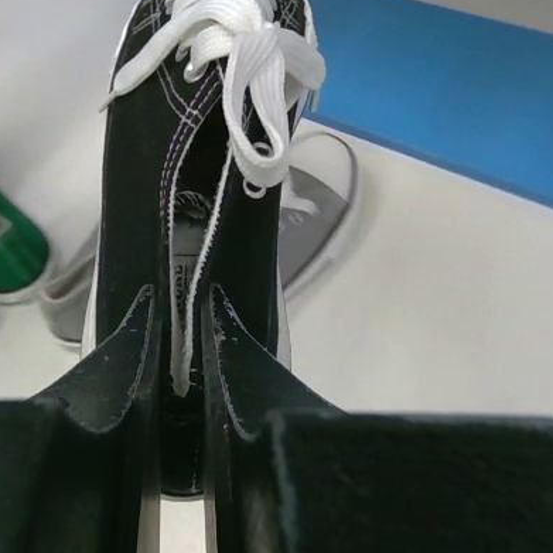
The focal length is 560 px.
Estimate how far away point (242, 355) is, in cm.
9.5
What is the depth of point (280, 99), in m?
0.15
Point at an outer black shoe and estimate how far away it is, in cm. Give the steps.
Location: (219, 67)
Opposite edges: (103, 203), (278, 224)
Apparent size = √((278 - 103)² + (224 - 203)²) = 176 px
True size ≈ 5.2 cm
Distance = focal length × true size / apparent size = 560 × 5.2 / 176 = 16.5 cm
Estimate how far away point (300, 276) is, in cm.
39.9
